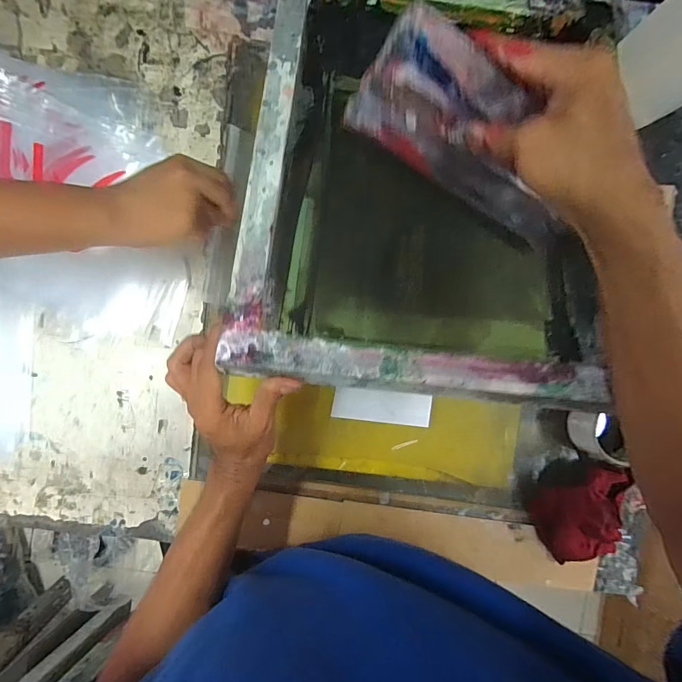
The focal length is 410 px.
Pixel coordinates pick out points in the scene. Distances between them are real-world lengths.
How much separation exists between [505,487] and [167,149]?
0.589 m

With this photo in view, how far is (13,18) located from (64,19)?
0.196 ft

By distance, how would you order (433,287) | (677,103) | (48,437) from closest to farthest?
(433,287)
(48,437)
(677,103)

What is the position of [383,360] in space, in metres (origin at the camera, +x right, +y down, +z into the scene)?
(0.031, 0.018, 0.334)

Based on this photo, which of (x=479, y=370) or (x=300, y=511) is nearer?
(x=479, y=370)

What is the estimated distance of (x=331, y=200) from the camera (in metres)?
0.431

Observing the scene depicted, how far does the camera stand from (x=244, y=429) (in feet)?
1.126

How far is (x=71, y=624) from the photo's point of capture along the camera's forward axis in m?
0.962

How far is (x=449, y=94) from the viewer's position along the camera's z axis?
319mm

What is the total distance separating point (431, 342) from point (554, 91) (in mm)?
189

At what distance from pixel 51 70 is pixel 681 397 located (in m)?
0.683

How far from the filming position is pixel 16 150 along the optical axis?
46.6 centimetres

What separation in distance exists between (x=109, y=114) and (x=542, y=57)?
1.482ft

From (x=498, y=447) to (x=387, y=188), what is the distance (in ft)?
1.227

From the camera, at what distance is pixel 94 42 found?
19.34 inches

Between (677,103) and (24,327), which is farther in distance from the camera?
(677,103)

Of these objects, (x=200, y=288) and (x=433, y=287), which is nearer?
(x=433, y=287)

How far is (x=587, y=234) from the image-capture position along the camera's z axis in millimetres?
298

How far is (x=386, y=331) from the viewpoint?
1.256ft

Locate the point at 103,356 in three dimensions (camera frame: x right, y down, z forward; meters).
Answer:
(-0.297, 0.021, 0.481)

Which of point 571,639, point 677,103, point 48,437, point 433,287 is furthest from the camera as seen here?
point 677,103

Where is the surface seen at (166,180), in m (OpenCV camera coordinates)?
(-0.168, -0.150, 0.392)

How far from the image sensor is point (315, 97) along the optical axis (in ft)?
1.539
